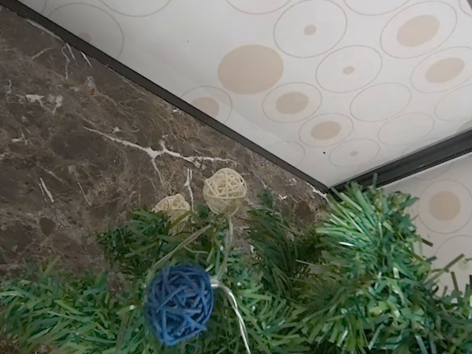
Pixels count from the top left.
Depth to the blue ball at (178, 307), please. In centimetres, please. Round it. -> 16 cm
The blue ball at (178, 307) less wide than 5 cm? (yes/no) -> yes
